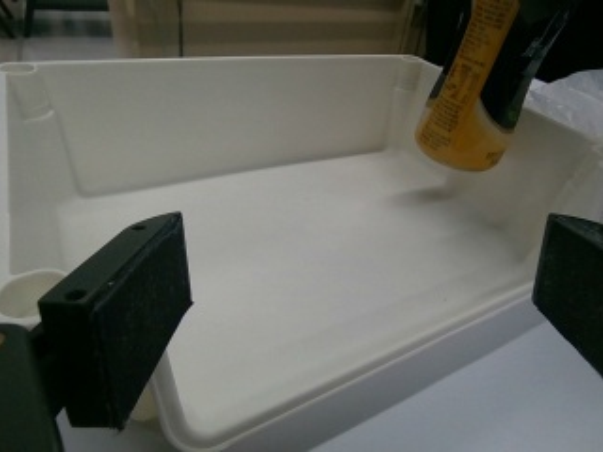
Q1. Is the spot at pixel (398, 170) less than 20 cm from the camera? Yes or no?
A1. No.

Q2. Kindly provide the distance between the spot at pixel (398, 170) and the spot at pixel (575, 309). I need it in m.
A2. 0.27 m.

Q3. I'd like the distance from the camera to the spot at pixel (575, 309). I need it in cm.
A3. 8 cm.

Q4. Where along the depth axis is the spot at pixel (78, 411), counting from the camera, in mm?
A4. 69 mm.

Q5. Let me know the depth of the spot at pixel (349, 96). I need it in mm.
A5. 331 mm.

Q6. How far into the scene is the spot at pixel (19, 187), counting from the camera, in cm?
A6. 15 cm.

